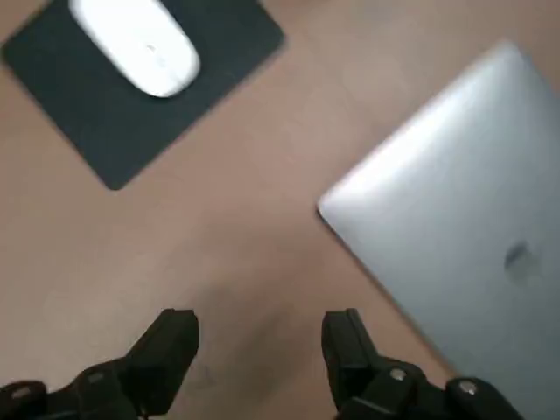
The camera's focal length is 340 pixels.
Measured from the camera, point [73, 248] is 0.30 meters away.
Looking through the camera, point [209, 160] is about 0.29 meters away.
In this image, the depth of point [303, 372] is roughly 0.31 meters.
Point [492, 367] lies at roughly 0.30 meters from the camera.
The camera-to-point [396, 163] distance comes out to 0.29 meters.
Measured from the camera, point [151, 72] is 0.27 meters away.
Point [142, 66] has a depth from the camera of 0.27 meters.
